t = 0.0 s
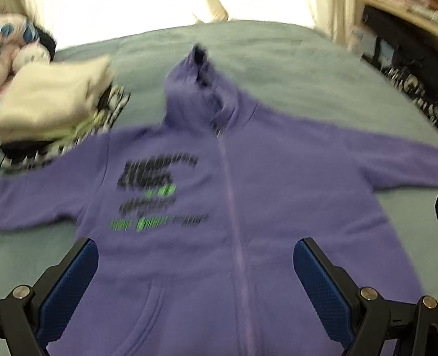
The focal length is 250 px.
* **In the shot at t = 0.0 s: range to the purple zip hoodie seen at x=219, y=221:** 359 millimeters
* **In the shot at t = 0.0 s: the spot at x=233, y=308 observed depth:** 257 millimeters
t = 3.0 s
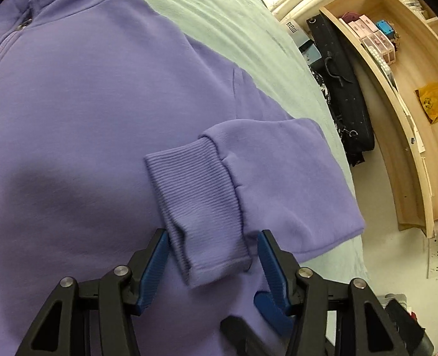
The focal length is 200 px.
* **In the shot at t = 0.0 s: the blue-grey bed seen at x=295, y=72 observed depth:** 708 millimeters
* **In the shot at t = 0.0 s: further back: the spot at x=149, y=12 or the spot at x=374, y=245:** the spot at x=149, y=12
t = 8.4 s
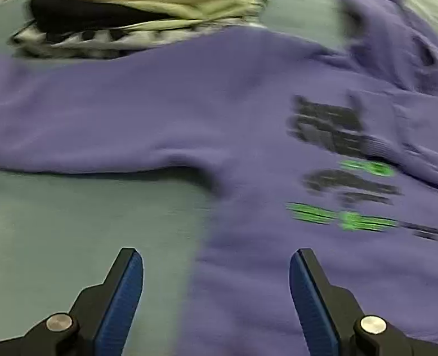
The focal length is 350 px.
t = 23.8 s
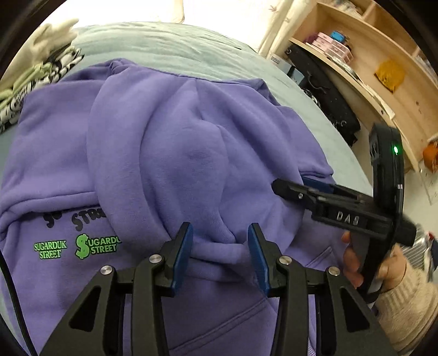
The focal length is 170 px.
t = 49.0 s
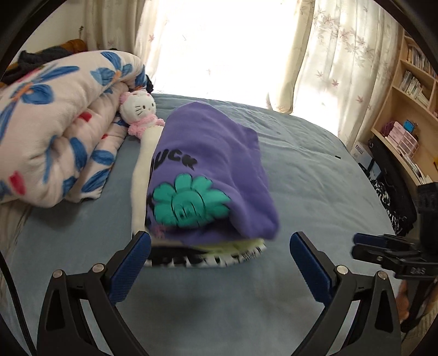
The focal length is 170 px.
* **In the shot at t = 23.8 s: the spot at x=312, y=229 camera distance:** 180 millimeters
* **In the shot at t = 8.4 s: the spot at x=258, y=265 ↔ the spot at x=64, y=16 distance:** 329 millimeters
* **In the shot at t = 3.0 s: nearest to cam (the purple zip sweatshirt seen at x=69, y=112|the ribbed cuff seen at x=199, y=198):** the purple zip sweatshirt
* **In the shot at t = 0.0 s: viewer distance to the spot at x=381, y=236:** 318 millimeters
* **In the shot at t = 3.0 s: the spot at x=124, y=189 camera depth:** 96 millimeters
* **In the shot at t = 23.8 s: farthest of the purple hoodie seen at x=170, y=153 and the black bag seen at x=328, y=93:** the black bag
